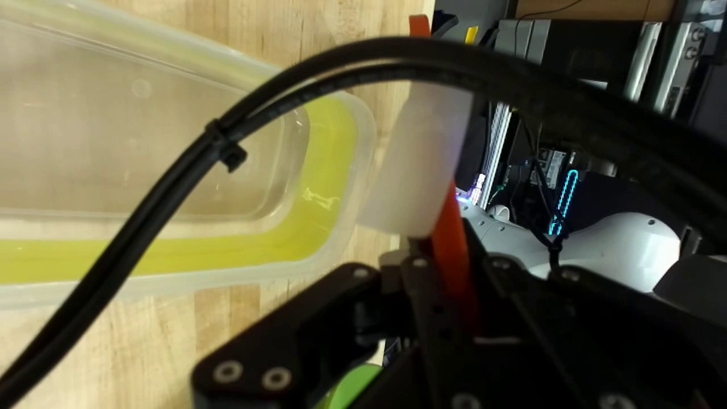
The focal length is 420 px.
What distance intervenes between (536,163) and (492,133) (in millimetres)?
308

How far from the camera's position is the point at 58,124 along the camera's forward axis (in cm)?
20.2

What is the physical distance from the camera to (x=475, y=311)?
4.90 inches

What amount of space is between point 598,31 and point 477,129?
69.00 inches

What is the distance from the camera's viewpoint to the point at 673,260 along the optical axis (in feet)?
1.945

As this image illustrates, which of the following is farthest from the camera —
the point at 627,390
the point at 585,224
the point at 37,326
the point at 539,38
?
the point at 539,38

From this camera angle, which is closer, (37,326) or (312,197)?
(37,326)

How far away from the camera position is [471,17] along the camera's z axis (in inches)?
90.96

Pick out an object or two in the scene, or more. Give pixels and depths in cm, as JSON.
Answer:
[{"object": "wooden tabletop", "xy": [170, 335], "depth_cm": 28.1}]

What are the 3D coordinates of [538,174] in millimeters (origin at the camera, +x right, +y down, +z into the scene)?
(486, -85, 1162)

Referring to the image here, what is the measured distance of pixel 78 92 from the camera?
0.204m

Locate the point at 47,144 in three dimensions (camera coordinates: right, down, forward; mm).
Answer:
(-153, -29, 201)

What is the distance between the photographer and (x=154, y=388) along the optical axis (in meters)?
0.284

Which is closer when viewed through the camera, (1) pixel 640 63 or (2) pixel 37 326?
(2) pixel 37 326

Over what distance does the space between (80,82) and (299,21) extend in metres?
0.137

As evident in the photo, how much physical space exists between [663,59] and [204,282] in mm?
2314

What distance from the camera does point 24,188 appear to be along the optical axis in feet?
0.655

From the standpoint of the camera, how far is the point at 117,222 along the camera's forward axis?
0.764 feet
